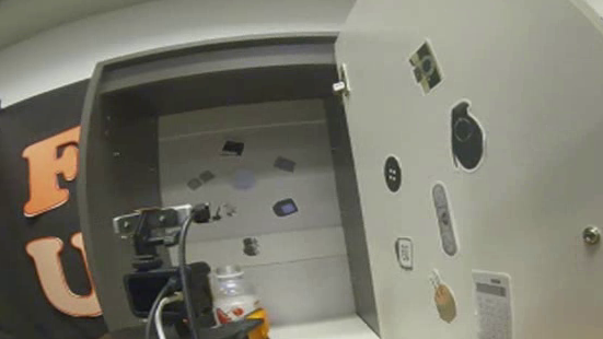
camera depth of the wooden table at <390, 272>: no wooden table visible
open door visible: yes
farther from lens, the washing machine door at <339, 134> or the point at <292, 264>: washing machine door not visible
the point at <66, 329> distance to camera: 35.5 in
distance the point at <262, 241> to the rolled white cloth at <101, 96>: can't see any rolled white cloth
